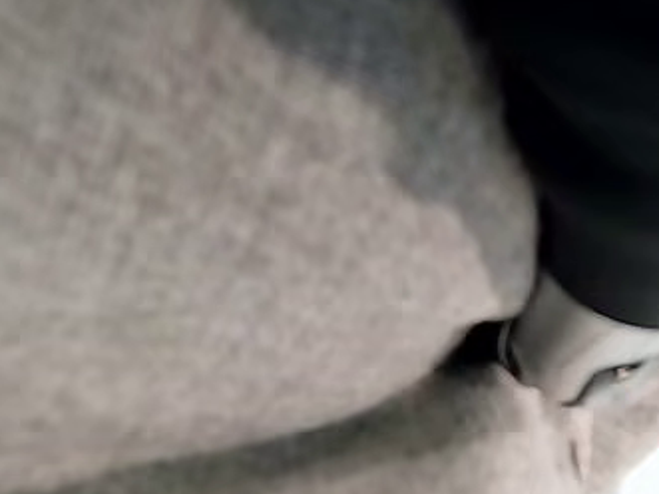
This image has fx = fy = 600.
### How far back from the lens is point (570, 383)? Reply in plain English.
The scene depth at point (570, 383) is 0.088 m.

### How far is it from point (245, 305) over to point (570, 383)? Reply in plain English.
The actual distance between point (245, 305) and point (570, 383) is close to 0.054 m.

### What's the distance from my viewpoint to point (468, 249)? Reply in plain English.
Point (468, 249) appears at a camera distance of 0.070 m.

